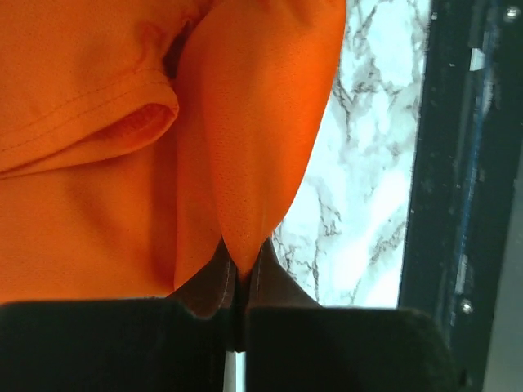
aligned with the t-shirt seen at column 253, row 147 within 2.1 cm?

No.

